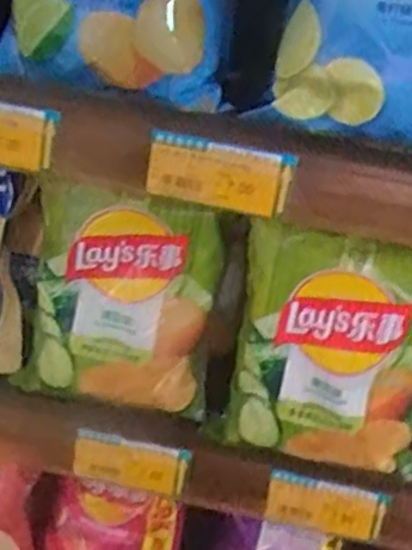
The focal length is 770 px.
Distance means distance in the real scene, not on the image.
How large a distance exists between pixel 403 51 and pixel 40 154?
0.752ft

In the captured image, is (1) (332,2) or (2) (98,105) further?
(2) (98,105)

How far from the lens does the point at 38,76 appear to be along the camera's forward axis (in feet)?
1.57

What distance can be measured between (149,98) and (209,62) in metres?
0.05

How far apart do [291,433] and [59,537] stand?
323 mm

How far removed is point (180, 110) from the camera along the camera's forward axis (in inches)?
18.73

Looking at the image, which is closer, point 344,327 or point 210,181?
point 210,181

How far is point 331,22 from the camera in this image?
419mm

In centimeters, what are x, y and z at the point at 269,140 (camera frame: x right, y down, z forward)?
(3.8, -8.2, 45.9)

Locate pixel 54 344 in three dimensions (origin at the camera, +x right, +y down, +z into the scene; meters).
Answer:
(-0.111, 0.050, 0.570)

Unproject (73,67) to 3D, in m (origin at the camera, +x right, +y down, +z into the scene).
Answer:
(-0.082, -0.129, 0.470)

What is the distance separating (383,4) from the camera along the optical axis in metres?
0.41

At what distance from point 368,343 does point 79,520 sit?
0.37 metres

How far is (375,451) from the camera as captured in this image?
1.765ft

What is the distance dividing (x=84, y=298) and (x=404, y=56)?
0.28 meters

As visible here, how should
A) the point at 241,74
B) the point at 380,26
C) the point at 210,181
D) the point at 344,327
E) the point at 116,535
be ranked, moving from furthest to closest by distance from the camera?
the point at 116,535, the point at 241,74, the point at 344,327, the point at 210,181, the point at 380,26

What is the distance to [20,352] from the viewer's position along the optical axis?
2.053ft

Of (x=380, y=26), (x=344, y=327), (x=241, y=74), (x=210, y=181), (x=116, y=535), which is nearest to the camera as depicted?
(x=380, y=26)

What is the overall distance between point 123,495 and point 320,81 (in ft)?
1.53

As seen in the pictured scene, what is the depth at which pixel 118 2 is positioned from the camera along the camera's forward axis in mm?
435

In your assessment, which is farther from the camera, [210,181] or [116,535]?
[116,535]

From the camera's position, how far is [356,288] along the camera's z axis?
0.50m

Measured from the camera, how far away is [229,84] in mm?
558
